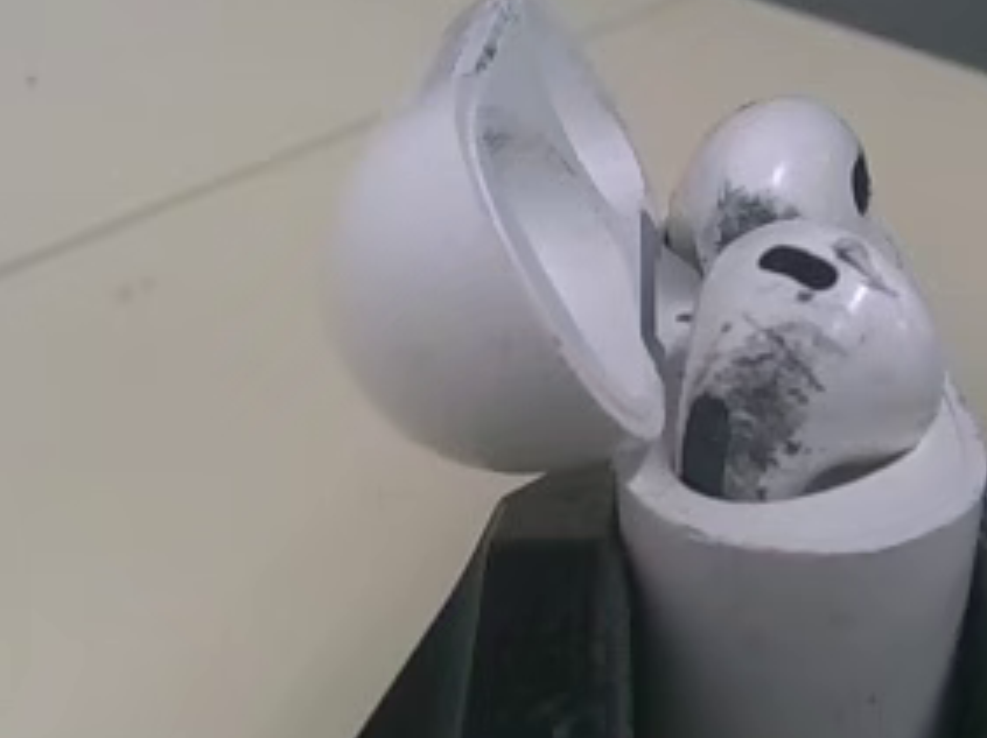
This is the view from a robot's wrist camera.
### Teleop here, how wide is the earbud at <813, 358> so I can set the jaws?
1.4 cm.

